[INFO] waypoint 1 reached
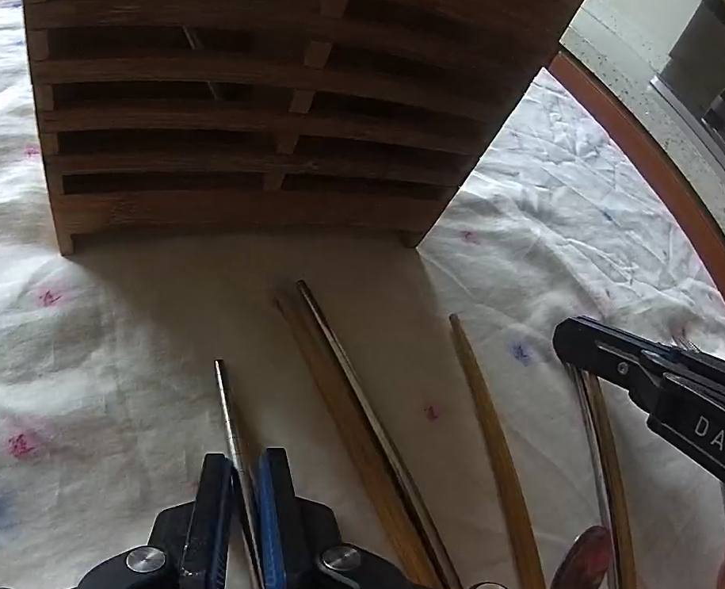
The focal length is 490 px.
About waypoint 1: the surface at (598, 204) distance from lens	30.8 centimetres
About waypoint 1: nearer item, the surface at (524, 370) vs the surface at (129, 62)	the surface at (129, 62)
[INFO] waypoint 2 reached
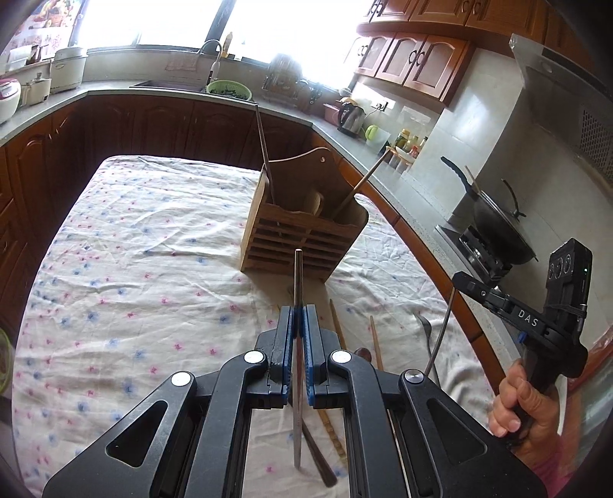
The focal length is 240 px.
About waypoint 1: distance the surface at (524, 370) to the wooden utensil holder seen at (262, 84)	14.1 centimetres
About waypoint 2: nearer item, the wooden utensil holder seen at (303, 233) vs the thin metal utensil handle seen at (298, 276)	the thin metal utensil handle
